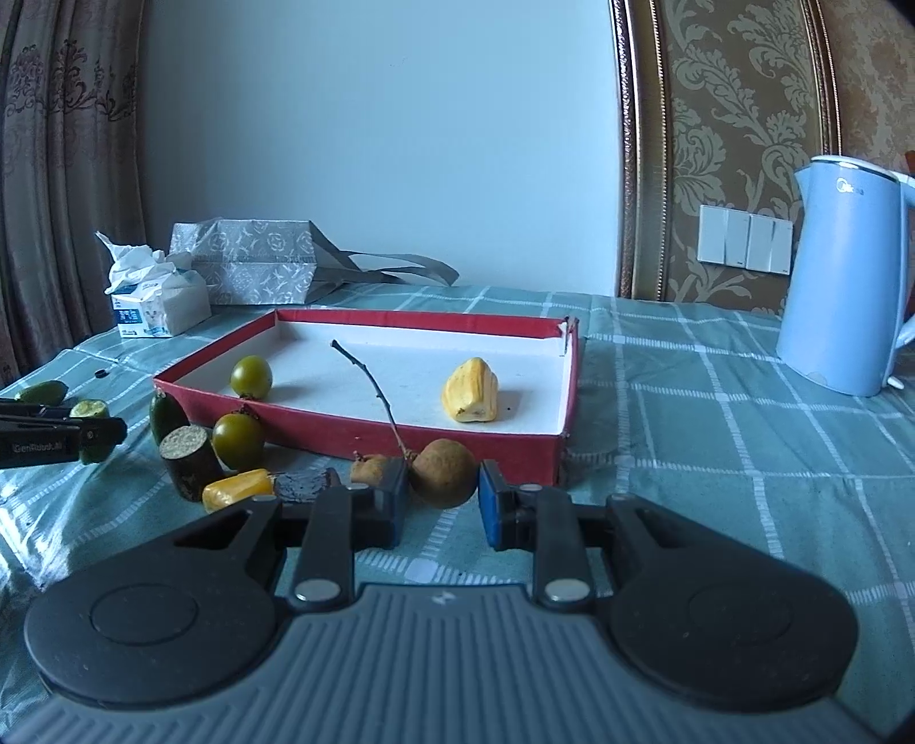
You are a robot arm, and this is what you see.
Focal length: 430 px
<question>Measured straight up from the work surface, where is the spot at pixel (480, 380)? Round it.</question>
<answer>It's 1 in up.</answer>
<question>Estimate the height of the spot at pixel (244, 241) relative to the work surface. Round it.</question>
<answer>It's 4 in up.</answer>
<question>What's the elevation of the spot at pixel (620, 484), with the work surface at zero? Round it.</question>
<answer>Its height is 0 in.</answer>
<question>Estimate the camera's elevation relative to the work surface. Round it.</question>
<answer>It's 6 in up.</answer>
